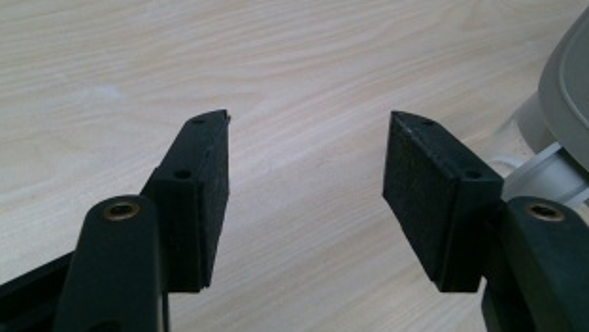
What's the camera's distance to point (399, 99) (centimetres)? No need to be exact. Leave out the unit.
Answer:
29
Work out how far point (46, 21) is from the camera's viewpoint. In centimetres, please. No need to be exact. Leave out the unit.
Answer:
25
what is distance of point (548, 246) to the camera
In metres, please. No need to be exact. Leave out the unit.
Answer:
0.07
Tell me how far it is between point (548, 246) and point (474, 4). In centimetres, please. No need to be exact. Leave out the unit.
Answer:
37
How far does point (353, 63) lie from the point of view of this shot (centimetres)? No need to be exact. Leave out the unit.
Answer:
30
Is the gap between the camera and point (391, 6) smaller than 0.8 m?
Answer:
Yes.
